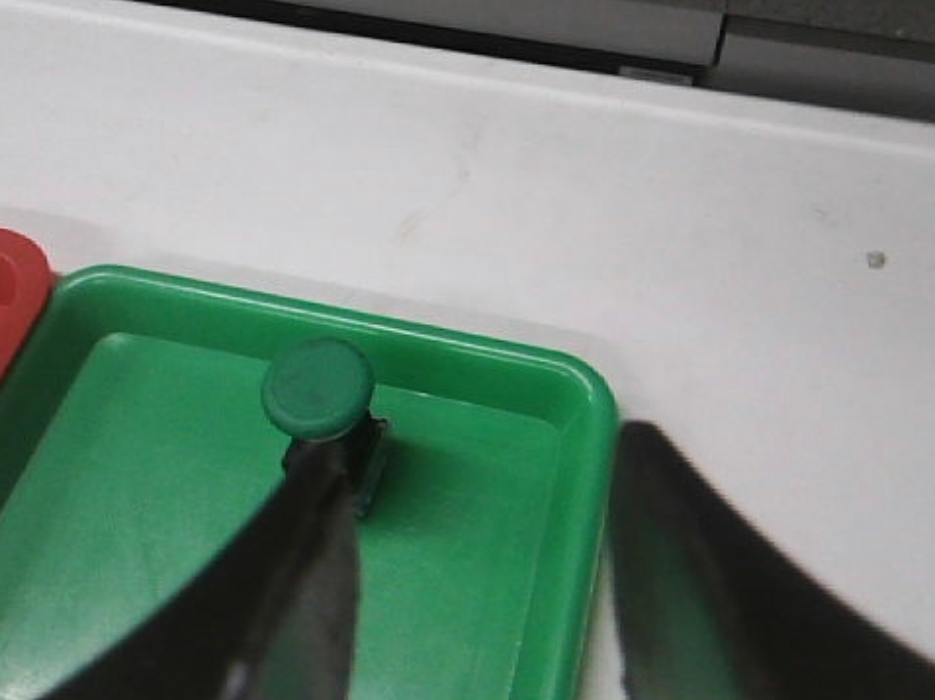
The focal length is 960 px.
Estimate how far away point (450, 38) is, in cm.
54.6
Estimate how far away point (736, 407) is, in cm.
40.6
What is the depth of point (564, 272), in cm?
44.6
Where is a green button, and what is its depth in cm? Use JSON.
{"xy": [317, 386], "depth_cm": 32.6}
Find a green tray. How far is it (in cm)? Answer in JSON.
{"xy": [122, 450], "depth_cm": 39.9}
